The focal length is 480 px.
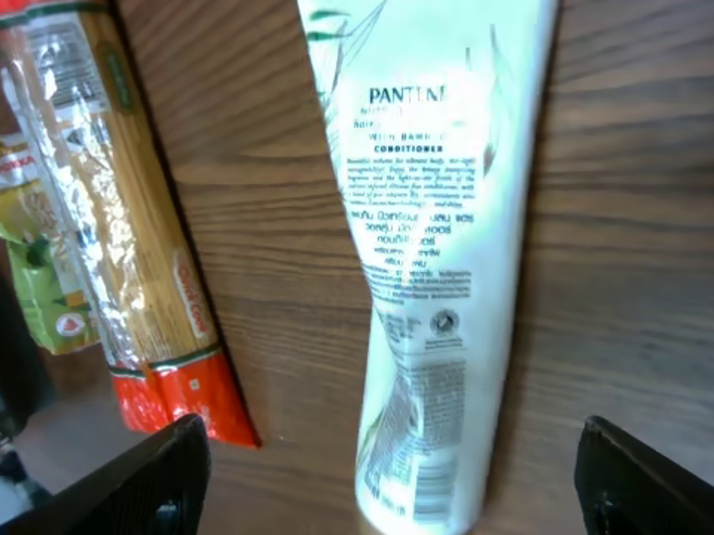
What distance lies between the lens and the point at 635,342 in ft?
0.46

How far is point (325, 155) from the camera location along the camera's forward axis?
19.2cm

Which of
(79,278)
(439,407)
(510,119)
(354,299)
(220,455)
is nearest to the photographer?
(510,119)

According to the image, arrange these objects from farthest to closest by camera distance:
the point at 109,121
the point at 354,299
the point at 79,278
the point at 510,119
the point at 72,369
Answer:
the point at 72,369
the point at 79,278
the point at 109,121
the point at 354,299
the point at 510,119

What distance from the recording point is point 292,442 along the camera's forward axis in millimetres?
277

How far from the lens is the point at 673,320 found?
0.428 feet

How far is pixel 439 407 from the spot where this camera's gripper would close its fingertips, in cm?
5.8

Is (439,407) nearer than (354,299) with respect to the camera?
Yes

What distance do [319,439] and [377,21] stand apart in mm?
207

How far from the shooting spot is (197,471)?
0.304ft

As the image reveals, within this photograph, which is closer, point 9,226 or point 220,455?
point 9,226

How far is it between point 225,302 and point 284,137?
11.0 centimetres

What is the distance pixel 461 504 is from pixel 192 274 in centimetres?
18.5

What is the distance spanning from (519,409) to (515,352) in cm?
2.3

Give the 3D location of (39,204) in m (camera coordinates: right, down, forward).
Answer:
(-0.186, -0.037, 0.295)

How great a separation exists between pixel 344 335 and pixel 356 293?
0.02m

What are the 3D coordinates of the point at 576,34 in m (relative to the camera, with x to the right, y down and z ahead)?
(0.058, -0.062, 0.124)

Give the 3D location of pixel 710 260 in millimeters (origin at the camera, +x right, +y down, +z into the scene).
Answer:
(93, -2, 120)

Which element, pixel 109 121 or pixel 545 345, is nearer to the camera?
pixel 545 345

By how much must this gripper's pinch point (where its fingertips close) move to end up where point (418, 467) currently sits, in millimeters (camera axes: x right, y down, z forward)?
(14, 30, 60)

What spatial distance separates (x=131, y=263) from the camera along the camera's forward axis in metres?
0.26

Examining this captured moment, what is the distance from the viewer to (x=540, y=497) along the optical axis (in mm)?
180

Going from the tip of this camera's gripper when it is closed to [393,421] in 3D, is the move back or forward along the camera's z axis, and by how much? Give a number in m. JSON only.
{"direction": "forward", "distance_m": 0.065}

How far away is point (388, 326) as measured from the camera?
0.15 m

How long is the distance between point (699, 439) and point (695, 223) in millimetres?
67

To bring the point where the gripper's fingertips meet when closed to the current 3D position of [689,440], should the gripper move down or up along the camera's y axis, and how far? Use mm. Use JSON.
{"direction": "down", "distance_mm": 18}

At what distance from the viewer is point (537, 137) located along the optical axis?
5.43 inches
